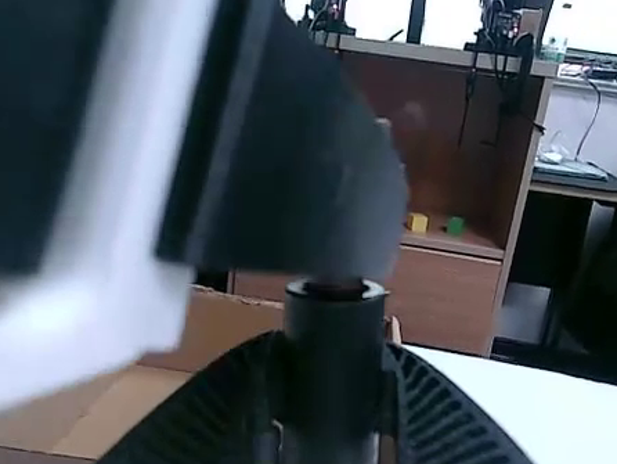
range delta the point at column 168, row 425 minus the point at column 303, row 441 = -2.0 cm.
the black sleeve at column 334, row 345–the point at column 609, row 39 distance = 185.6 cm.
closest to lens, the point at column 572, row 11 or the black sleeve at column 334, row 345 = The black sleeve at column 334, row 345.
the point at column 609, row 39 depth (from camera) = 169.4 cm.
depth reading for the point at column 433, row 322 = 103.1 cm.
